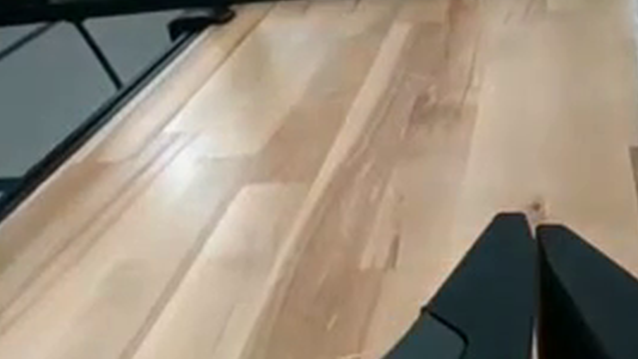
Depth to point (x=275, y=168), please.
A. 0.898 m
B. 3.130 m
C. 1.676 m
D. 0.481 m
D
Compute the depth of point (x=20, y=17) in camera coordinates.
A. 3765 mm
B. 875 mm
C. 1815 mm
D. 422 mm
B
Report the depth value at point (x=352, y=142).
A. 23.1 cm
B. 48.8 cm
B
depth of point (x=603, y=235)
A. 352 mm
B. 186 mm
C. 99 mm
A
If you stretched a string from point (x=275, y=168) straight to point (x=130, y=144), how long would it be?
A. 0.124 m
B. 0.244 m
A
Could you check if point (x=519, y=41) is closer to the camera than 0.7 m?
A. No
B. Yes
B
